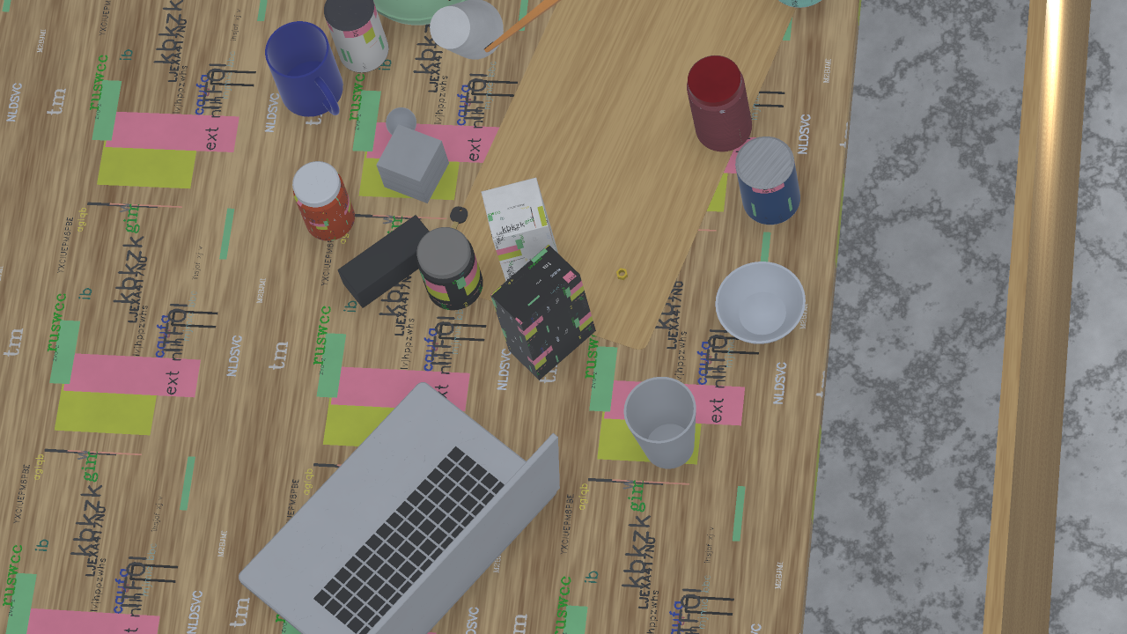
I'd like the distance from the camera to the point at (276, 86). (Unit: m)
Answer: 5.58 meters
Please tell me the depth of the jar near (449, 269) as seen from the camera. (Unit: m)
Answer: 5.32 meters
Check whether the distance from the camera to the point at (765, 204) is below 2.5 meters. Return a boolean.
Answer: false
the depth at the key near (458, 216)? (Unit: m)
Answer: 5.46 meters
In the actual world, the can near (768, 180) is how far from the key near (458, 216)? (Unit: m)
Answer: 0.42 meters
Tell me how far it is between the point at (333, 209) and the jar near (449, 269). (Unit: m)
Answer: 0.19 meters
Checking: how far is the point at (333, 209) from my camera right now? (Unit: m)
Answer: 5.40 meters
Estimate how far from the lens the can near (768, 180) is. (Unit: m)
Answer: 5.31 meters
